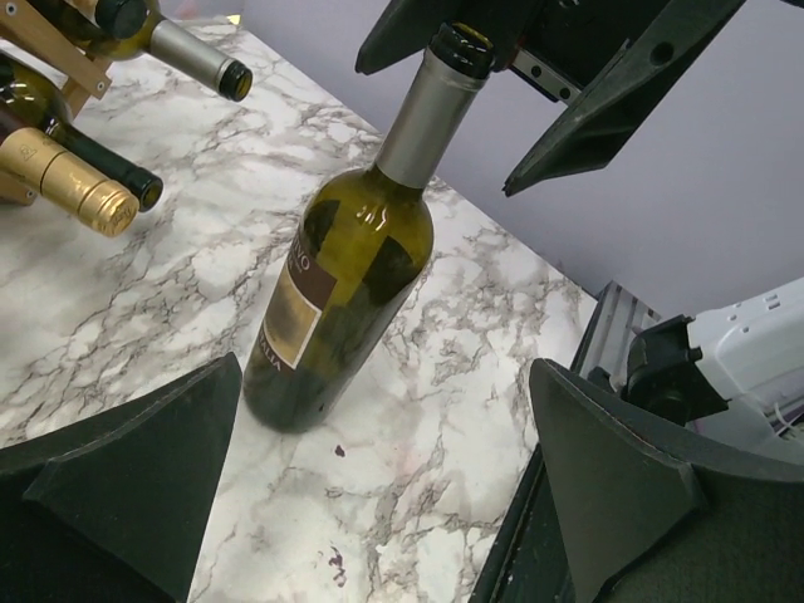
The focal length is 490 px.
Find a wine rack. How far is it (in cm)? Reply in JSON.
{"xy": [20, 32], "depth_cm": 31.5}
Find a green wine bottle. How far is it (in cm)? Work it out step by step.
Pixel: (361, 248)
Opposite edges: (315, 195), (426, 261)
Apparent size = √((426 - 315)² + (261 - 195)²) = 129 px
Real size ≈ 6.7 cm
Depth = focal length × real size / apparent size = 490 × 6.7 / 129 = 25.4 cm
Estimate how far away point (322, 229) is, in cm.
24.8
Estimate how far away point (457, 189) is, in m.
0.775
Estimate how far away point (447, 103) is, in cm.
20.6
